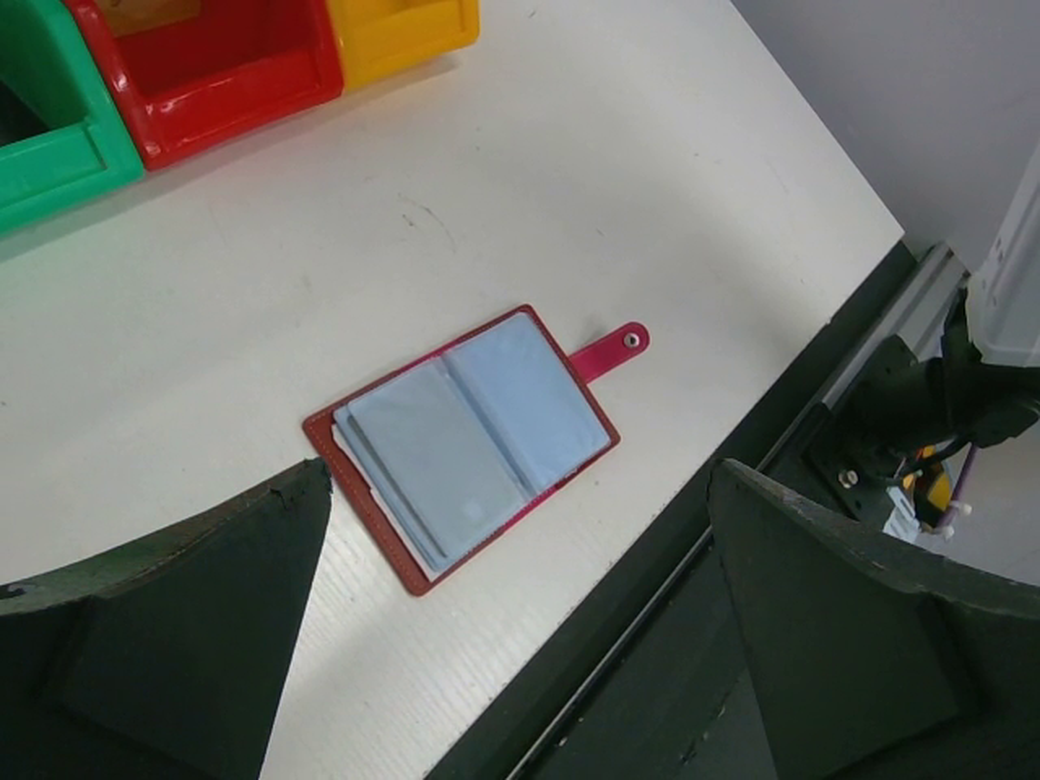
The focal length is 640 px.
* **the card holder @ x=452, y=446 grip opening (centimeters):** 10
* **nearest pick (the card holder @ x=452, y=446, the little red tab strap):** card holder
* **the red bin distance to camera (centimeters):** 35
